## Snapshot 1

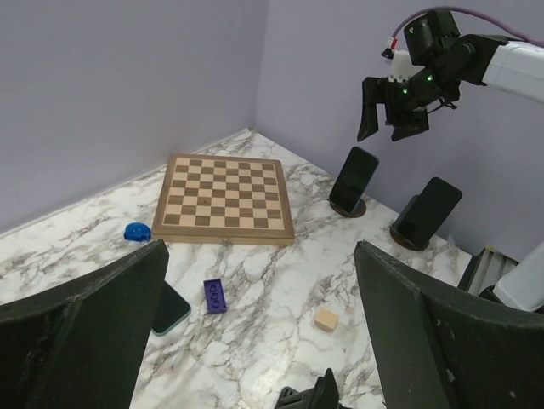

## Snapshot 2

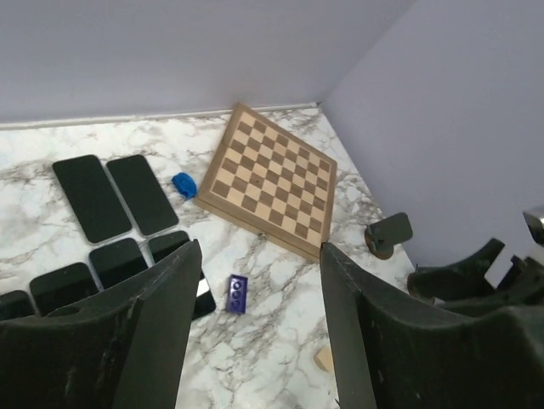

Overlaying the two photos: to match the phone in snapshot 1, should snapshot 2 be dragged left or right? right
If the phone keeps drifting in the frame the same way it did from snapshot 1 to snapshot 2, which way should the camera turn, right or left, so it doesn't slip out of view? left
